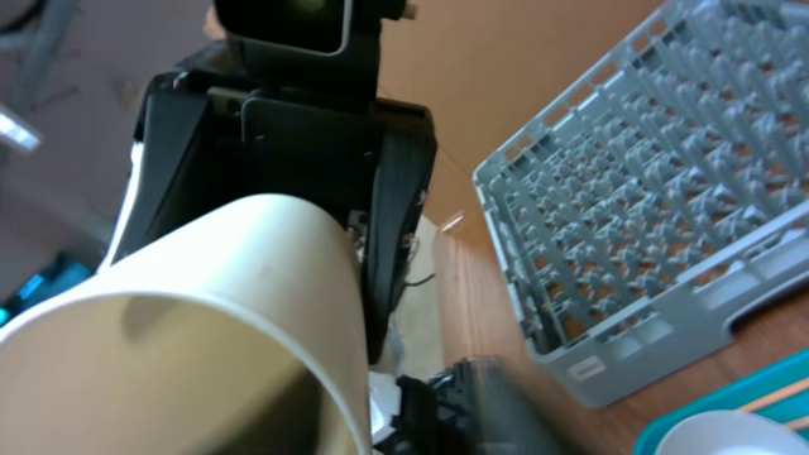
Query: How much further along its pointing direction must the tool tip go to reach the level of the white bowl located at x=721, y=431?
Result: About 6.6 inches along the axis.
Query: sideways and vertical correction to aim the gripper at the white bowl?
Result: That's 10.5 inches to the right and 9.0 inches down.
